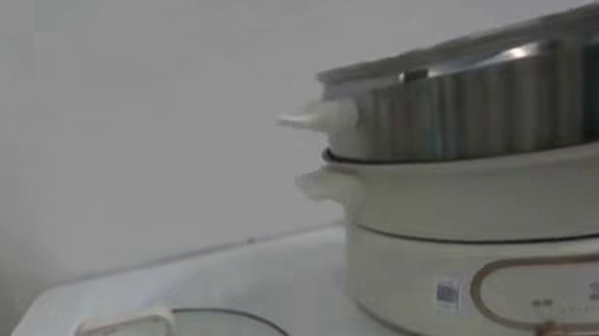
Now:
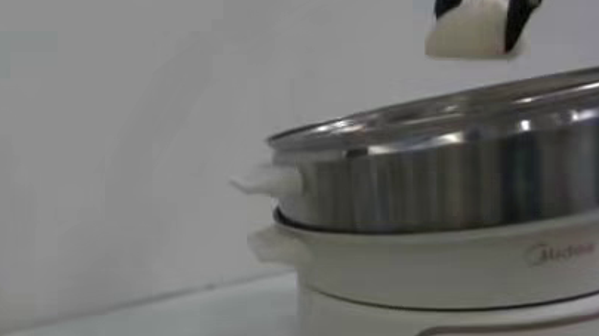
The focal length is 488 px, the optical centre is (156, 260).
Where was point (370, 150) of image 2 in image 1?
[431, 71]
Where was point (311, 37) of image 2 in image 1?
out of view
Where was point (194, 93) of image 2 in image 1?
[234, 39]
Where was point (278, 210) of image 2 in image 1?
[328, 151]
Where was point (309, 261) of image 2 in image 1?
[361, 197]
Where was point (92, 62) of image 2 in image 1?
[128, 9]
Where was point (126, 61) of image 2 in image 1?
[163, 7]
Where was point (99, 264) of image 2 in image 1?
[138, 219]
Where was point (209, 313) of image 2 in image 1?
[250, 265]
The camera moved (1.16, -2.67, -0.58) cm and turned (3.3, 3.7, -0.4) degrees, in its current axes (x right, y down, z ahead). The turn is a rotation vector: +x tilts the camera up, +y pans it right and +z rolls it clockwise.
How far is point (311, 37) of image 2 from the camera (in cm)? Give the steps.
In image 1: out of view, so can't triangulate
Depth ≈ 67.0 cm
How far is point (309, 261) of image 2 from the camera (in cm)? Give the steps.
In image 1: (361, 197)
Lens distortion: small
With the camera's turn undone = (361, 197) rotated by (-3.3, -3.7, 0.4) degrees = (324, 228)
Disparity in y = 228 - 261 = -33 px
Pixels from centre = 228 - 260 = -32 px
Depth = (focal length × move down - pixels from centre × move ahead) / disparity = (488 × (-2.67) - (-32) × (-0.58)) / (-33) = (-1302.96 - 18.56) / (-33) = -1321.52 / (-33) = 40.0 cm
